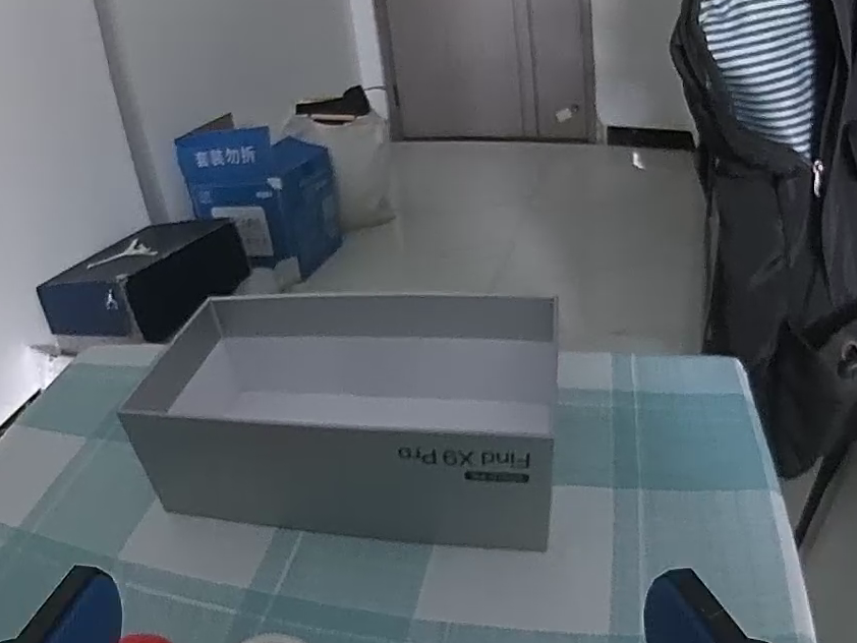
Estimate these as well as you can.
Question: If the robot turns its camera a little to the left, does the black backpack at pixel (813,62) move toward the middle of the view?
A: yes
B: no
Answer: B

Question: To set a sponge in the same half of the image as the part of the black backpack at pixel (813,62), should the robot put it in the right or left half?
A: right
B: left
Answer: A

